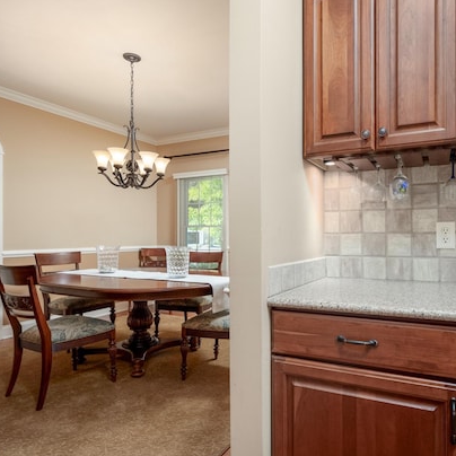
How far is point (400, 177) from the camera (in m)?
1.527
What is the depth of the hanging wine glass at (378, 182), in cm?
171.8
